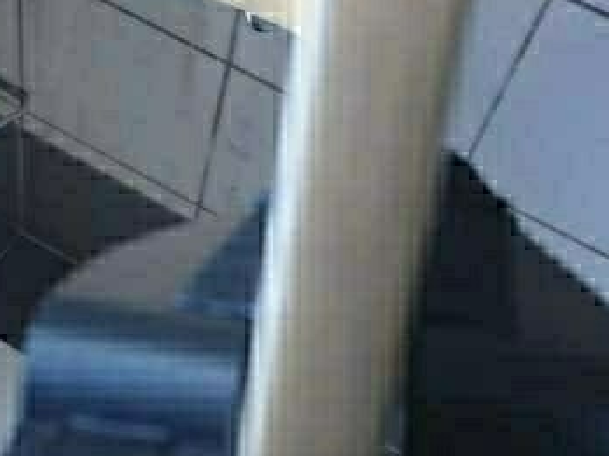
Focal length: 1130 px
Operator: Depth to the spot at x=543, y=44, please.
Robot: 100.2 cm
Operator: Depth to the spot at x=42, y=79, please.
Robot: 128.0 cm
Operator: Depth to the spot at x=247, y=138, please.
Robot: 122.2 cm
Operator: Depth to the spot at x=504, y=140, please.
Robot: 109.3 cm
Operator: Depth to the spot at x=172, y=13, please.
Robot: 113.2 cm
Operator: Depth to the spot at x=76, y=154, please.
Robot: 135.0 cm
